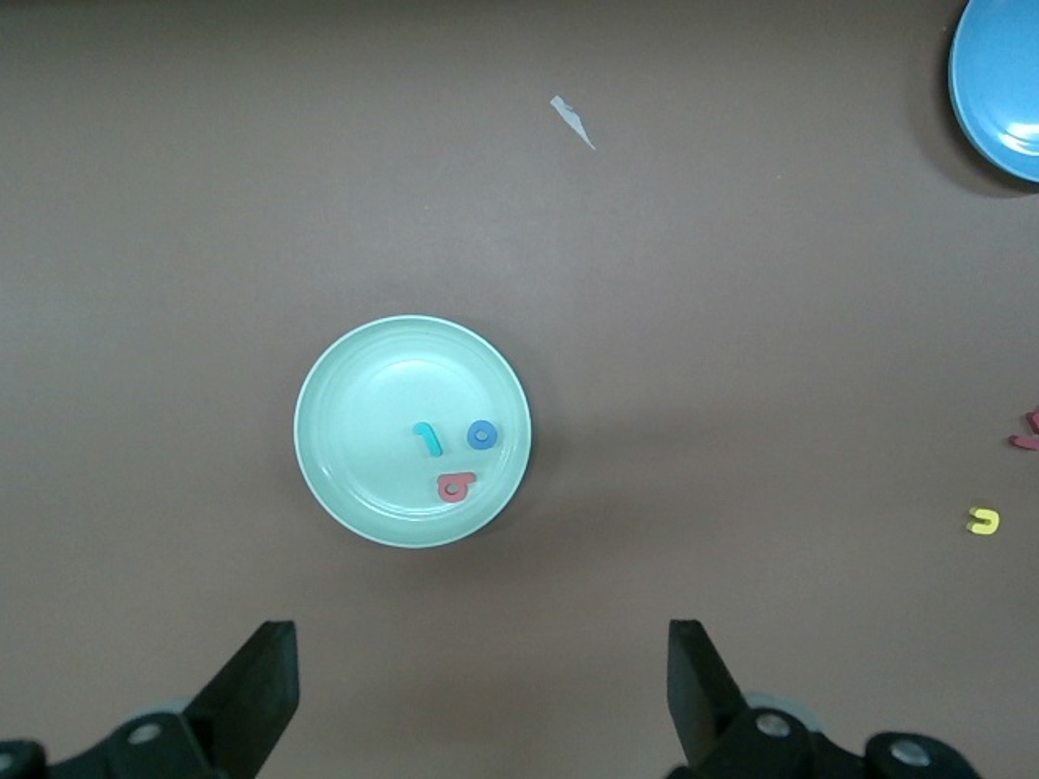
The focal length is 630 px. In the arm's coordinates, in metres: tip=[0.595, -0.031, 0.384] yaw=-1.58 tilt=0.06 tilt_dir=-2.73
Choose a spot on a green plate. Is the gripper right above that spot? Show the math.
Green plate: pixel (413, 414)
Spot straight below the gripper: (502, 406)
Error right in the image ≈ -0.079 m
Error up in the image ≈ -0.006 m
Image right, in the arm's axes = (cos(yaw), sin(yaw)) = (cos(-1.58), sin(-1.58)) = (-0.009, -1.000)
Image up, in the arm's axes = (-sin(yaw), cos(yaw)) = (1.000, -0.009)
Move = error right × image right + error up × image up = -0.079 × (-0.009, -1.000) + (-0.006) × (1.000, -0.009) = (-0.005, 0.079) m
Target = tip + move = (0.595, -0.031) + (-0.005, 0.079) = (0.590, 0.048) m
Length of the move = √((-0.005)² + 0.079²) = 0.079 m
Lined up (within 0.02 m)? 0.079 ≥ 0.02, so no
